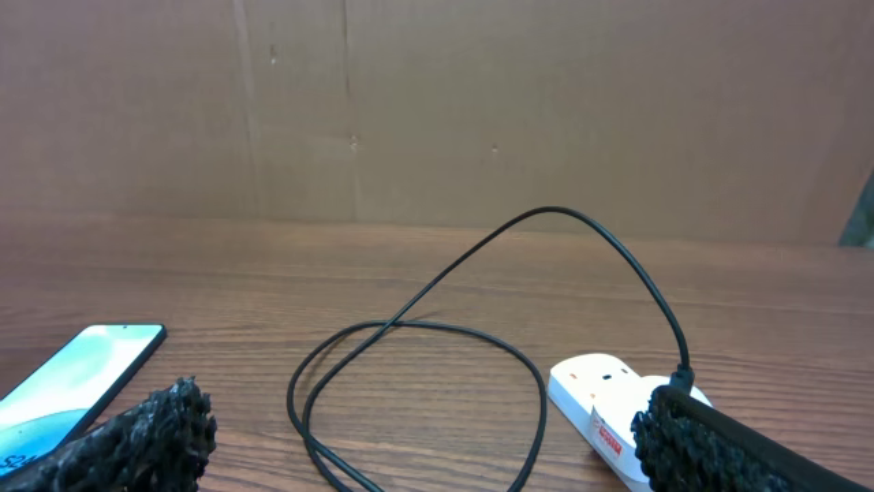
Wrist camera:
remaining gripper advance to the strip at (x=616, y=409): 0.136 meters
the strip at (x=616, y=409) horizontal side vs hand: right
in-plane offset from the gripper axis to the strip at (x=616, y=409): right: 0.113 meters, down: 0.136 meters
